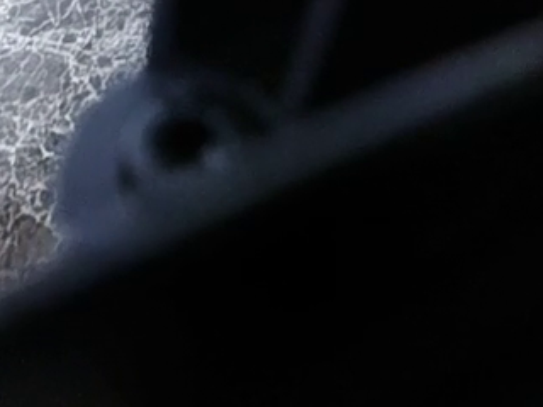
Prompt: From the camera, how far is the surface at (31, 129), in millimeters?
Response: 134 mm

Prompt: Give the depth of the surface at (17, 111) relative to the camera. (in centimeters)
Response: 13.5 cm

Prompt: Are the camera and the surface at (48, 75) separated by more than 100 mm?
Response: Yes

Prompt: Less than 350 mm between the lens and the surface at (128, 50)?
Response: Yes

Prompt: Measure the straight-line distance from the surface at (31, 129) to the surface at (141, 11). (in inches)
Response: 1.8 in

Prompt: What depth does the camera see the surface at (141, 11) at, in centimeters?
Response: 15.0 cm

